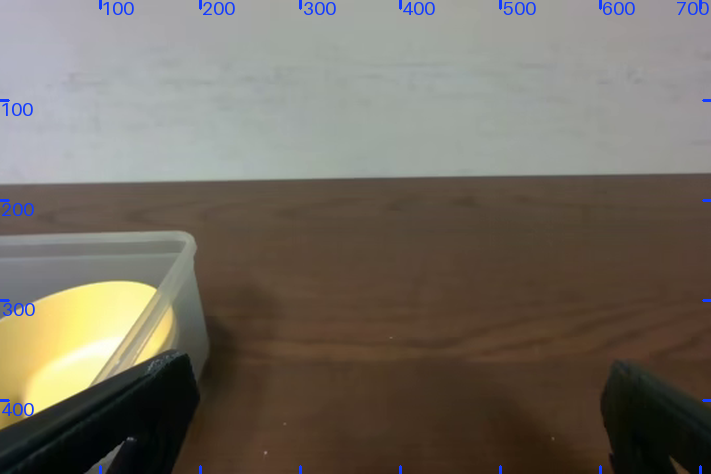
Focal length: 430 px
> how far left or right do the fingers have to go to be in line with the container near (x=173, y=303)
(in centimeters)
It's 13.9 cm to the left.
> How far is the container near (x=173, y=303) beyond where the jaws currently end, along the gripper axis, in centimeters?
Approx. 15.3 cm.
